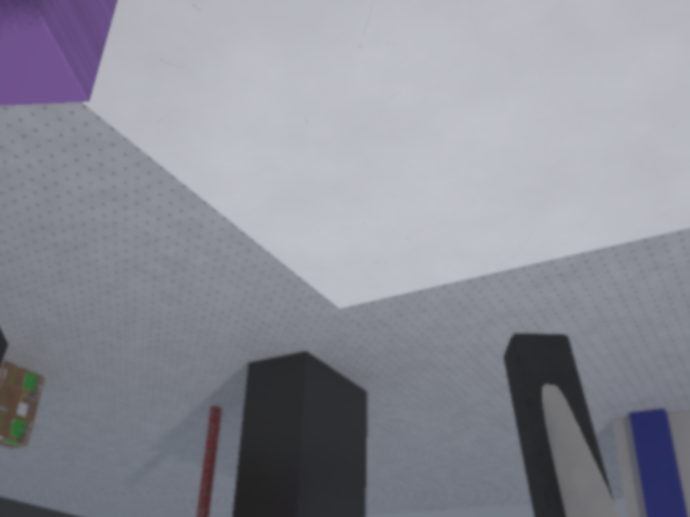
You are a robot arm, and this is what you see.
### How far away from the viewer does the spot at (400,309) sit?
It's roughly 2.14 m from the lens.

### What's the distance from my viewpoint to the spot at (265,33)?
The camera is 0.31 m from the spot at (265,33).

### Give the depth of the spot at (345,509) relative to the camera.
It's about 2.40 m away.

### How far is the spot at (629,232) from me, looking through this camera?
That's 0.44 m.

### Need depth of the spot at (36,224) from the camera.
The camera is 1.80 m from the spot at (36,224).

### What's the distance from my viewpoint to the spot at (430,331)?
Roughly 2.27 m.

### Using depth, how far is the spot at (265,33) from the spot at (488,276)?
approx 1.71 m

